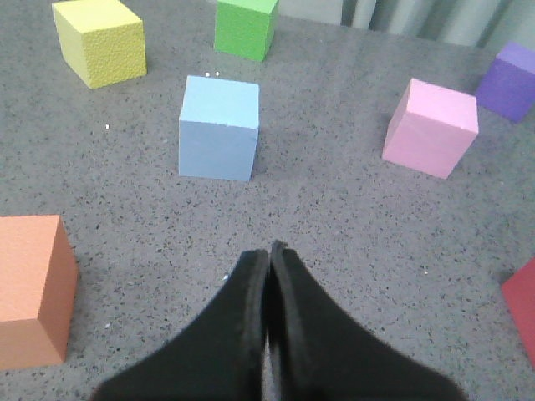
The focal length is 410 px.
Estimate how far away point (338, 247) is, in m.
0.315
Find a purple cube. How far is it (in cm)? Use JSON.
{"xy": [506, 91], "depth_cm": 46.6}
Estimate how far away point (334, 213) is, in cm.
33.8
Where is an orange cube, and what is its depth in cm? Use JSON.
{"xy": [38, 263], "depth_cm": 20.3}
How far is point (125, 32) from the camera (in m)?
0.383
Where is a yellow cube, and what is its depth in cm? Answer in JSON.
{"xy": [101, 35], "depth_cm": 36.9}
